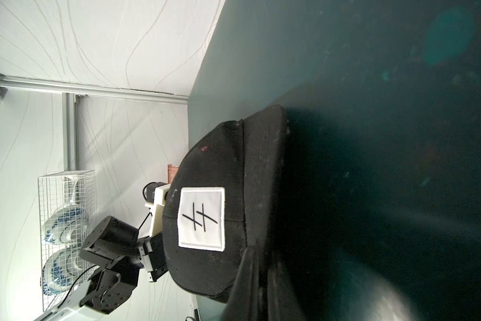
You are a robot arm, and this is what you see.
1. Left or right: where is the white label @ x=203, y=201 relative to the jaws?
Left.
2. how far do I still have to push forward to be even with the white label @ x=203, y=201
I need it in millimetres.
About 50 mm.
